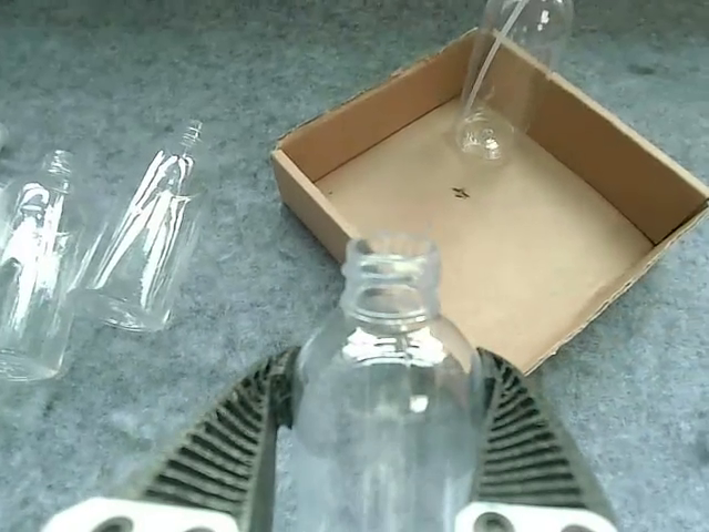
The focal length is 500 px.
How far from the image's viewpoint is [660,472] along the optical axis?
0.218 metres

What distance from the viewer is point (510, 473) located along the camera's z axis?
0.087 meters

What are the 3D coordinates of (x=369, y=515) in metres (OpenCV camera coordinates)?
(0.000, 0.057, 0.115)

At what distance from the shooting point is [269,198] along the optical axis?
27.6 centimetres

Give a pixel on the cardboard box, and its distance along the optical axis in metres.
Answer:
(355, 122), 0.269 metres

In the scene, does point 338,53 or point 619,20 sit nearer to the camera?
point 338,53

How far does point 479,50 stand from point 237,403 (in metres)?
0.210

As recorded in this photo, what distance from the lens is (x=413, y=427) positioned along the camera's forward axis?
0.110 meters

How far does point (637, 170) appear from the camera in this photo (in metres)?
0.259

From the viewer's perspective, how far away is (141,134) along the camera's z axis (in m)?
0.293

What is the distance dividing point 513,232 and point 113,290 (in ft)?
0.682

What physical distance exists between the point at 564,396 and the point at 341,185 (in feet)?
0.515

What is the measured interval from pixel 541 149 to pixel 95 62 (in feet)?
0.930

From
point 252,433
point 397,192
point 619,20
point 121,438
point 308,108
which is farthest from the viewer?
point 619,20

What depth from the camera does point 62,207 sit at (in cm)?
26.7

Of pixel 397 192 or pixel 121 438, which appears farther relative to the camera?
pixel 397 192

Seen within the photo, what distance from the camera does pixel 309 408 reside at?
11.3 cm

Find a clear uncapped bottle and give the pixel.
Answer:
(388, 333)

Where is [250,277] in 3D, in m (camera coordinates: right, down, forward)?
(-0.059, 0.006, 0.253)
